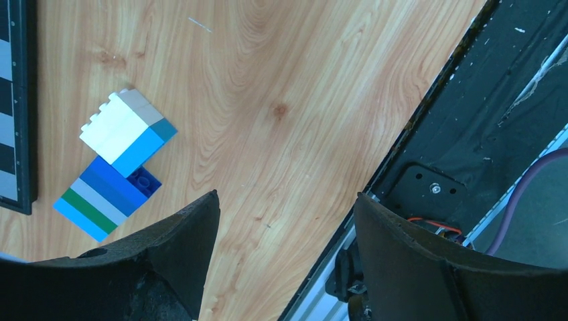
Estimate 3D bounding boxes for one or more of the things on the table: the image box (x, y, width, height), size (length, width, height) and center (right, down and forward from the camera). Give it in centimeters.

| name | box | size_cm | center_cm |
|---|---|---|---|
| white and blue block | [80, 90, 97, 87] | [6.7, 6.2, 3.3] | [-15.1, -2.9, 29.0] |

